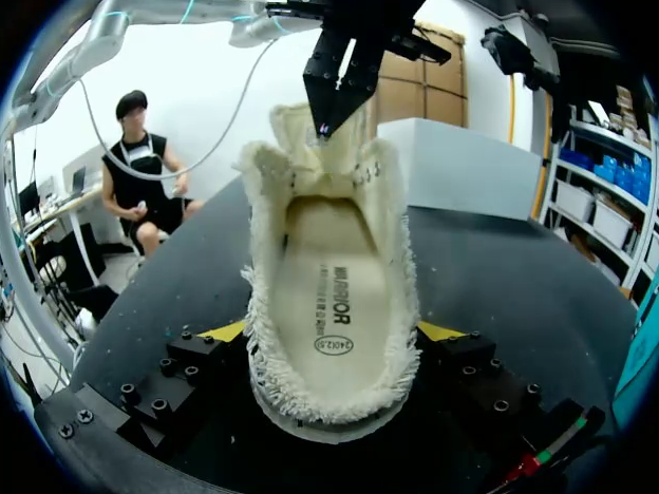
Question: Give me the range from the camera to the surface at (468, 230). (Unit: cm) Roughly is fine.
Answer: Its depth is about 27 centimeters.

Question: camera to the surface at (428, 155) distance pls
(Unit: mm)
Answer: It's roughly 303 millimeters from the lens.

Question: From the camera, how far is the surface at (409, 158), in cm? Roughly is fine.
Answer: Roughly 32 centimeters.

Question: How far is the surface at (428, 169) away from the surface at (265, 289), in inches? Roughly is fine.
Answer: They're about 13 inches apart.

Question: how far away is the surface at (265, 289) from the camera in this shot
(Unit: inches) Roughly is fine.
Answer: Estimated at 3 inches.

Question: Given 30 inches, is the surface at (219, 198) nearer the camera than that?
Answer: yes

